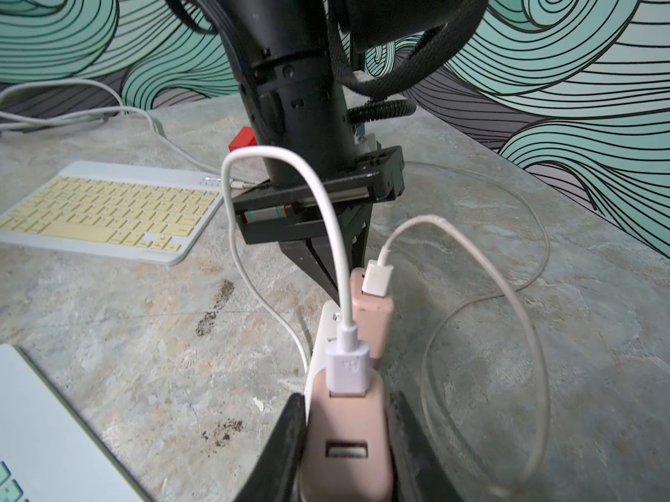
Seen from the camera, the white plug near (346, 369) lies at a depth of 7.8 centimeters.
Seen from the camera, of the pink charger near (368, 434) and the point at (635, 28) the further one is the point at (635, 28).
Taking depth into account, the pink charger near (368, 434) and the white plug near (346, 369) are 1.5 centimeters apart.
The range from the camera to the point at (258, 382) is 21.8 centimeters.
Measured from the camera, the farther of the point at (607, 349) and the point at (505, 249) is the point at (505, 249).
